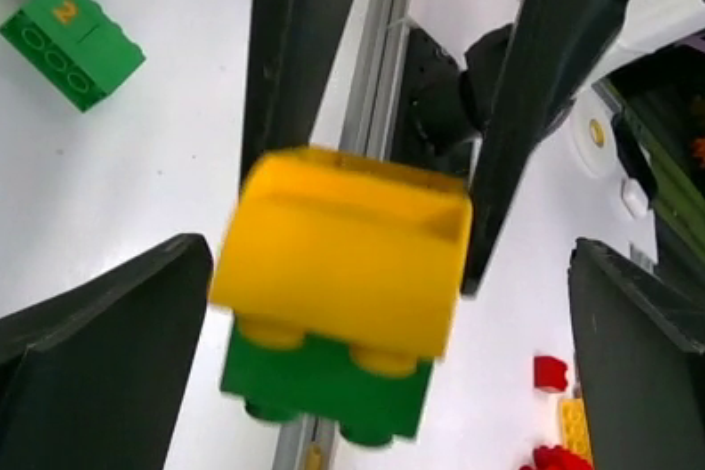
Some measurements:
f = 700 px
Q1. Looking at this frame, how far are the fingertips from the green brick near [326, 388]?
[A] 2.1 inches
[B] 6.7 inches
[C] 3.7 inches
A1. A

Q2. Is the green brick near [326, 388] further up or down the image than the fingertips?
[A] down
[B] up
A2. A

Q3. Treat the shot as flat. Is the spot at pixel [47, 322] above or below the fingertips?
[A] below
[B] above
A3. A

